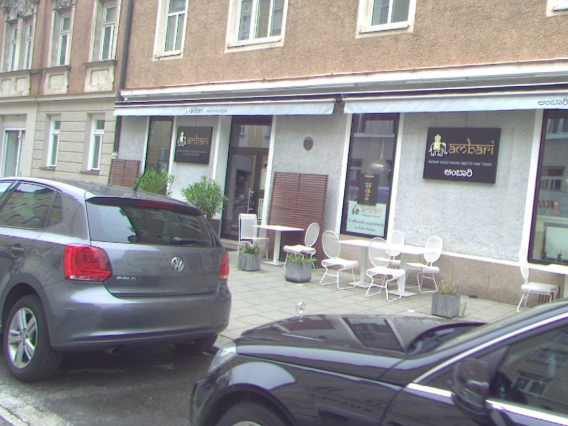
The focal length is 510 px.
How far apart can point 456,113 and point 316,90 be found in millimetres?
3375

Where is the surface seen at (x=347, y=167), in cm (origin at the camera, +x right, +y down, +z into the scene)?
(130, -89, 1030)

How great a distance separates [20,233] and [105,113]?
13.2 metres

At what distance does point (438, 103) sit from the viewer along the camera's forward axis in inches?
339

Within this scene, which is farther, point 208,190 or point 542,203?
point 208,190

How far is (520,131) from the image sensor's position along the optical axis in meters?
7.90

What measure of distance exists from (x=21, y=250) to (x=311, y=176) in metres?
7.24

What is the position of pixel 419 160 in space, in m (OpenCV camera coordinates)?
(2.50, -0.93, 9.18)

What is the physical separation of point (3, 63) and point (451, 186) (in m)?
19.4

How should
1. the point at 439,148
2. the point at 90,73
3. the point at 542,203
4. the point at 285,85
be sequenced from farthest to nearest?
the point at 90,73
the point at 285,85
the point at 439,148
the point at 542,203

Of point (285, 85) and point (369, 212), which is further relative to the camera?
point (285, 85)

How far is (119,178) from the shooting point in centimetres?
1561

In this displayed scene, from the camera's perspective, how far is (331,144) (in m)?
10.6

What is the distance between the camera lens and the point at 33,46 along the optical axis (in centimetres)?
2002

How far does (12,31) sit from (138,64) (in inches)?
359

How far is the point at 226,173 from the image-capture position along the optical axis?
13.3 meters

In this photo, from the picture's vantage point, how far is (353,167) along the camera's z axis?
411 inches

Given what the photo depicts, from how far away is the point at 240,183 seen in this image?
15901mm

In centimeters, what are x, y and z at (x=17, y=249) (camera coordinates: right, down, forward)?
(-199, 27, 427)

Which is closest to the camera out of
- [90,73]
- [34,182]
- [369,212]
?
[369,212]

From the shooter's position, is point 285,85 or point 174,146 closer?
point 285,85

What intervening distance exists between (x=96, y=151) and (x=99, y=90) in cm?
193

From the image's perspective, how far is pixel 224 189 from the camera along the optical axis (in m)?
13.3
